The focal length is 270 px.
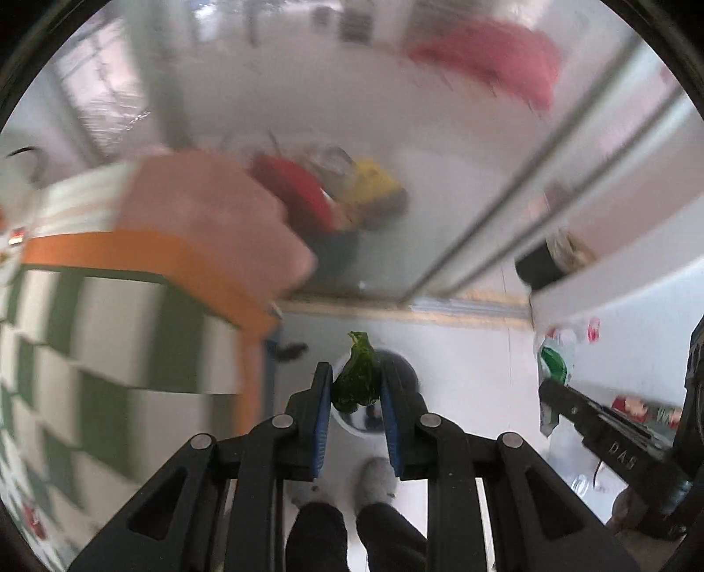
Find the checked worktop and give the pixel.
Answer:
(115,334)

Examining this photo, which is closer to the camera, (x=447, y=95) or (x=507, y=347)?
(x=447, y=95)

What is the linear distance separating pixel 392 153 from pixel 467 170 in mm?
124

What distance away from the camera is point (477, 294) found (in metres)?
1.082

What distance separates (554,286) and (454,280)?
0.549 metres

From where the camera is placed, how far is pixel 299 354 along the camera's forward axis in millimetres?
907

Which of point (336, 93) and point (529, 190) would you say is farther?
point (529, 190)

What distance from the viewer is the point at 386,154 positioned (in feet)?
1.203

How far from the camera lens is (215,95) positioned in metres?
0.253

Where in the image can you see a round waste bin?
[406, 367]

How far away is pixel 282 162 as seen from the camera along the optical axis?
39.6 centimetres

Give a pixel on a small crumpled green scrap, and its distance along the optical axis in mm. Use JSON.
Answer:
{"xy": [355, 377], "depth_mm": 113}

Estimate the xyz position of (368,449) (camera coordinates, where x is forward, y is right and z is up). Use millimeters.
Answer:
(834, 47, -536)

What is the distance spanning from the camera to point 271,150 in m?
0.369

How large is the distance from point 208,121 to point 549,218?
685 millimetres

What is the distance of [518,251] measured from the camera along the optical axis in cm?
60.9

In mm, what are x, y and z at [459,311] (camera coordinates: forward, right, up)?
(1045, 428, -60)

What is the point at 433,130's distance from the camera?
0.308 m

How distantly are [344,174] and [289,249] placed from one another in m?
0.170

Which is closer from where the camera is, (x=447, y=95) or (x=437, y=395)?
(x=447, y=95)
